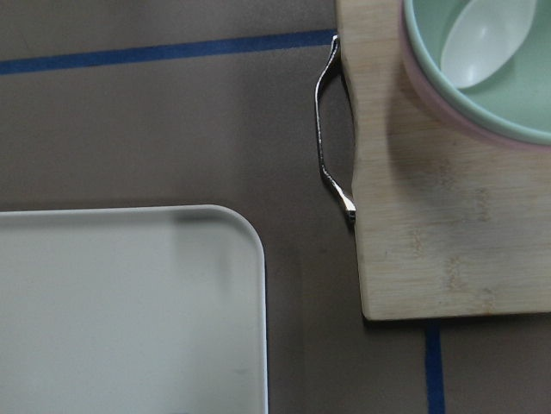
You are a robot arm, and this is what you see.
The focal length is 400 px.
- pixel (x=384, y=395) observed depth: 24 centimeters.
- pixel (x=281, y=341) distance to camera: 25 centimeters.
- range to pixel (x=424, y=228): 23 centimeters.
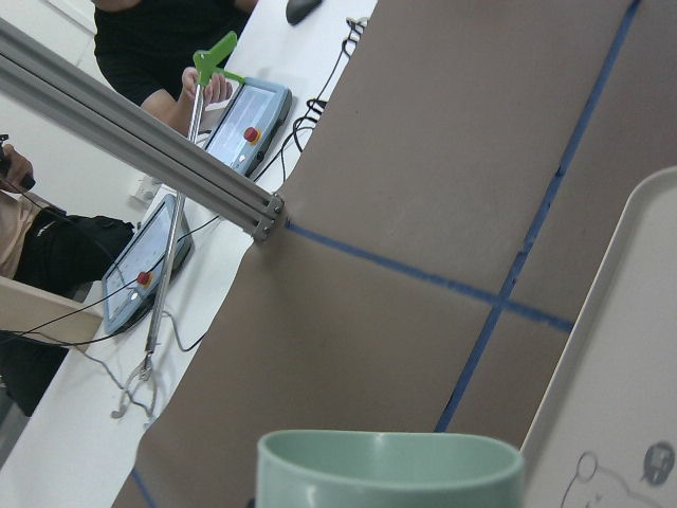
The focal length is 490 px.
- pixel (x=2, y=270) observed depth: 143 centimeters.
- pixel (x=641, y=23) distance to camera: 46 centimeters.
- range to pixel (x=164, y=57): 138 centimeters.
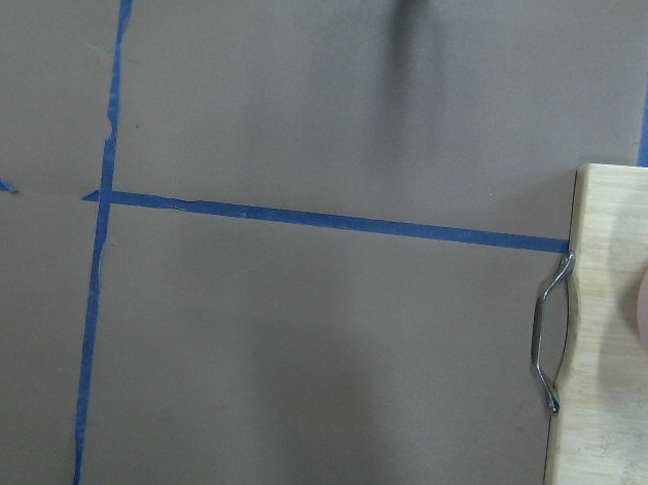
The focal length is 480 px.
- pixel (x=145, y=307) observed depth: 38 centimeters.
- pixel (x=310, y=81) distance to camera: 36 centimeters.
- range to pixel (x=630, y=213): 33 centimeters.
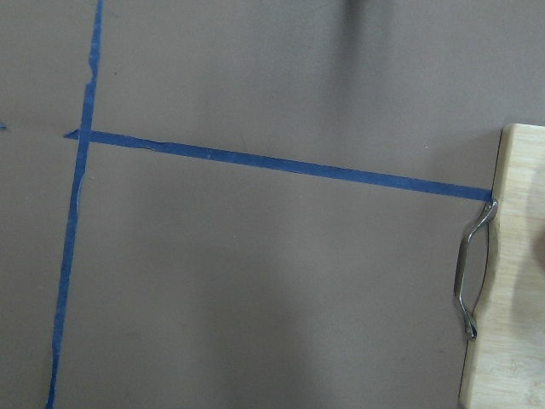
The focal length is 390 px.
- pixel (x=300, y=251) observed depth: 34 centimeters.
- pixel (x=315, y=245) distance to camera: 34 centimeters.
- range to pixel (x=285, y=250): 34 centimeters.
